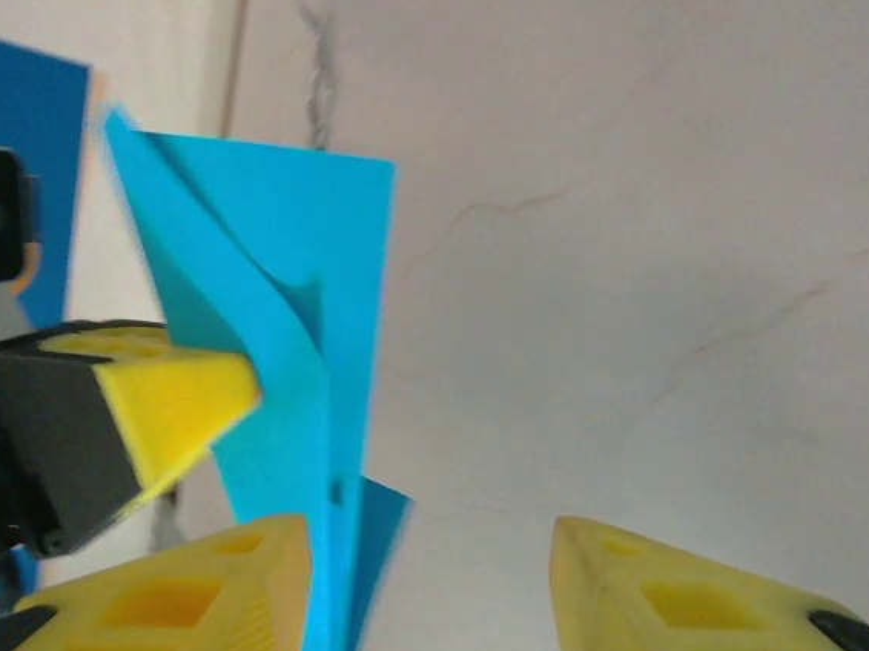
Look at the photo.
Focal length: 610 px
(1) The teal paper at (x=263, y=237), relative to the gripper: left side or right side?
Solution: left
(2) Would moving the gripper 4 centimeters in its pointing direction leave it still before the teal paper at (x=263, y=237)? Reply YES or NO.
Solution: YES
